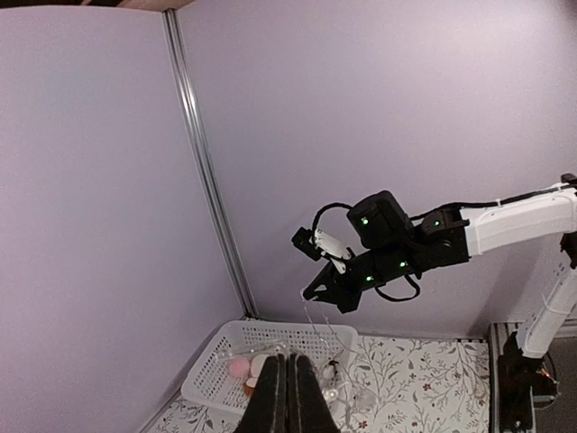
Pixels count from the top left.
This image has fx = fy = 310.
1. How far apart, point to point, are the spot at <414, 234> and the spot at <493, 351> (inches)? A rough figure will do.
18 inches
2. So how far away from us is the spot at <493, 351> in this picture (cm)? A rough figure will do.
56 centimeters
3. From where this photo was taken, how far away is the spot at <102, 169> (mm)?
554 millimeters
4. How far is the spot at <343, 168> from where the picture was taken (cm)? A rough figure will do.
68 centimeters
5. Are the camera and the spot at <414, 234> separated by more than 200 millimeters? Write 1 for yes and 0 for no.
1
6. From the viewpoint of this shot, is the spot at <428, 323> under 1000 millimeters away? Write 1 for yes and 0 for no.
1
